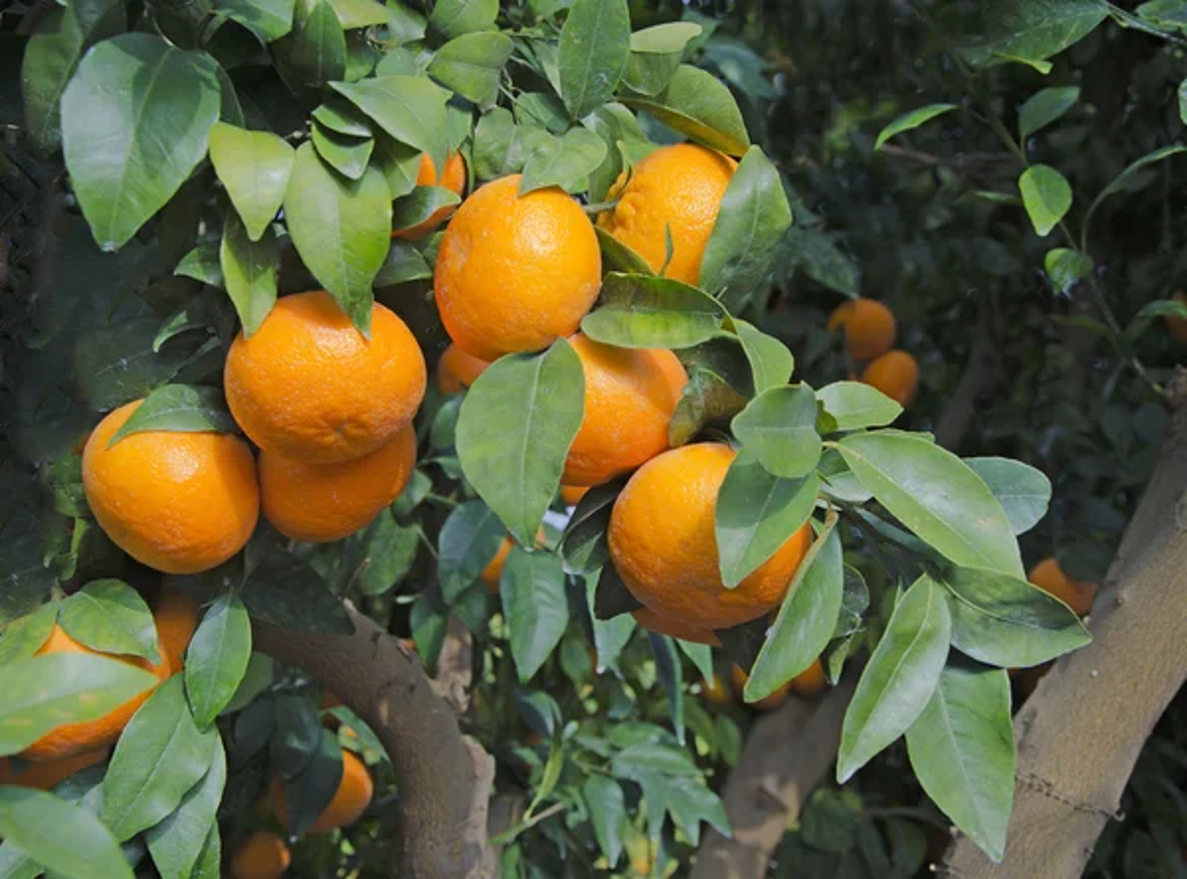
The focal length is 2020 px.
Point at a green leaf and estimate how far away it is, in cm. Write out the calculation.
Pixel: (135, 129)
Edges: (99, 246), (163, 40)
Size in the image = √((163 - 99)² + (246 - 40)²) = 216 px
True size ≈ 7.7 cm
Depth = focal length × true size / size in the image = 2020 × 7.7 / 216 = 72.0 cm
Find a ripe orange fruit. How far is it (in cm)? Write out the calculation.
Pixel: (323, 381)
Edges: (224, 383), (424, 379)
Size in the image = √((424 - 224)² + (383 - 379)²) = 200 px
True size ≈ 7.6 cm
Depth = focal length × true size / size in the image = 2020 × 7.6 / 200 = 76.8 cm
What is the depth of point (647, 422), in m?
0.781
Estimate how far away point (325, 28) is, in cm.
76.4
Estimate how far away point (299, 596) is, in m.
0.900
